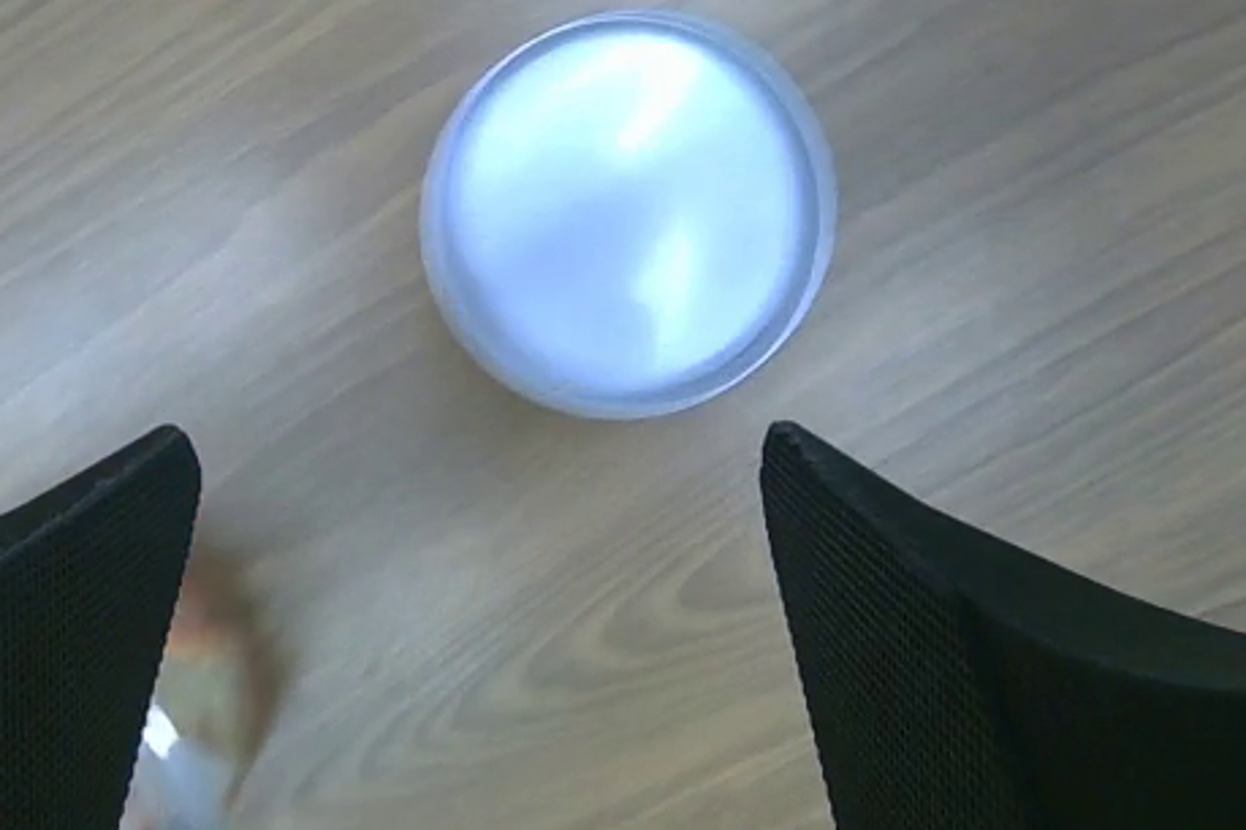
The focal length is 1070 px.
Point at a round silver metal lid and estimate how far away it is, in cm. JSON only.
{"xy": [631, 180], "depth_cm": 23.7}
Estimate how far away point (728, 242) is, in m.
0.238
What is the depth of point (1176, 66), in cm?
23.3
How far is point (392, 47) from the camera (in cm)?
23.7
